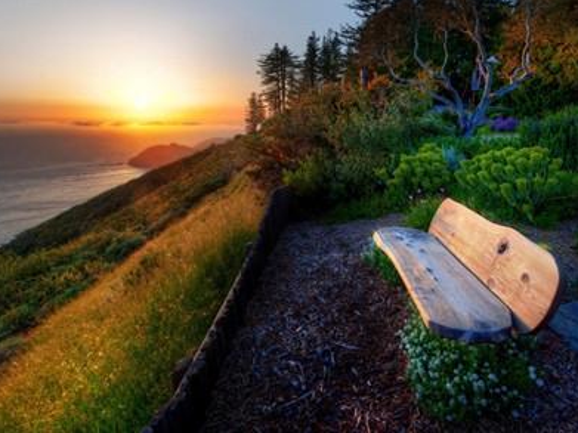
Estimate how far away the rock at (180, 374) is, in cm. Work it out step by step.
Edge pixels: (190, 356), (172, 388)
Physical span: about 21.8 cm
Span in pixels = sqrt((190 - 172)^2 + (388 - 356)^2) = 37 px
Focal length: about 360 px
Depth = focal length * physical span / span in pixels = 360 * 21.8 / 37 = 212.1 cm
